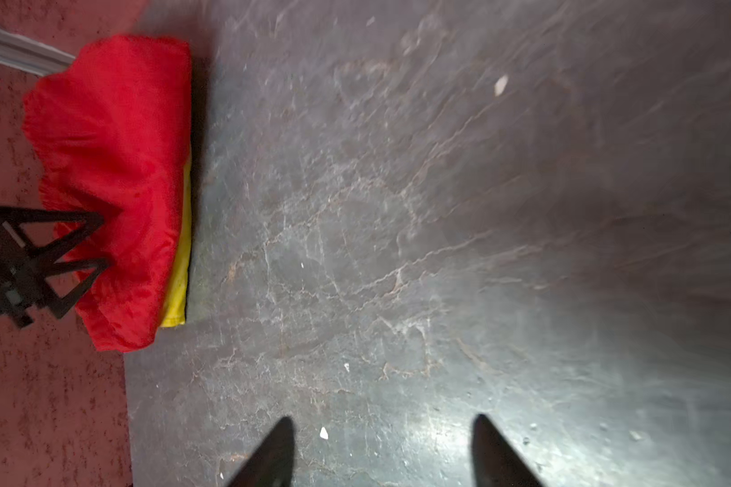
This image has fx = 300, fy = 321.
- gap between jaw tips and the red fabric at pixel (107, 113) in cm?
- 40.7cm
